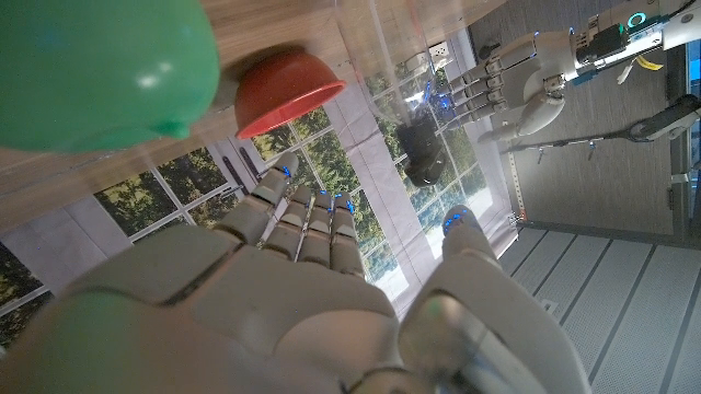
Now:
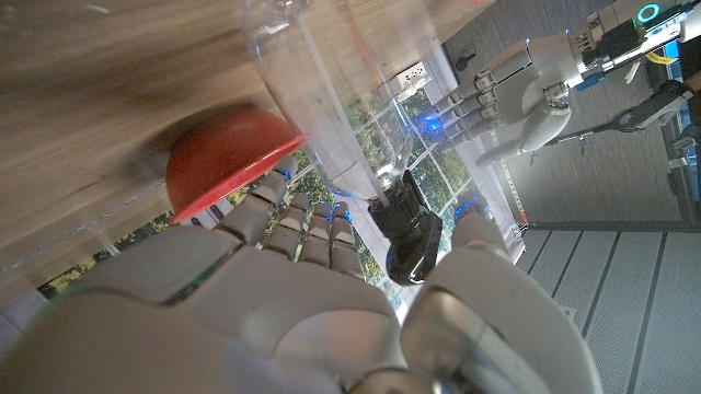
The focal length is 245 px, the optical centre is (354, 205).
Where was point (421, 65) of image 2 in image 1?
[444, 45]
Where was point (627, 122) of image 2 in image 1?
[638, 132]
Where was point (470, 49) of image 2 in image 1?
[495, 38]
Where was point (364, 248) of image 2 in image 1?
[368, 212]
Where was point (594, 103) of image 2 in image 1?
[609, 109]
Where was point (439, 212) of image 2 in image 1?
[442, 190]
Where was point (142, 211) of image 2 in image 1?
[191, 138]
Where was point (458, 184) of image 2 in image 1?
[464, 167]
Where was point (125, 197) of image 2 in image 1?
hidden
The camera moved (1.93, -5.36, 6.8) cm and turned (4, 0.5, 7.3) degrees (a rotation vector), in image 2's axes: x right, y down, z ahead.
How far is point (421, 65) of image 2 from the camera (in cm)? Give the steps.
Match in image 1: (444, 45)
Lens distortion: small, but non-square pixels can throw off triangulation
Estimated depth ≈ 83.1 cm
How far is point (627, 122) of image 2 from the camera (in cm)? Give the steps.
Match in image 1: (638, 132)
Lens distortion: small
Without the rotation = (638, 132) rotated by (-4, -0.5, -7.3) degrees = (617, 117)
Parallax in x = 617 − 627 = -10 px
Pixels from centre = 617 − 354 = 263 px
Depth = (focal length × move right − pixels from centre × move ahead) ÷ parallax = (245 × 1.93 − 263 × 6.8) ÷ (-10) = (472.85 − 1788.4) ÷ (-10) = -1315.55 ÷ (-10) = 131.6 cm
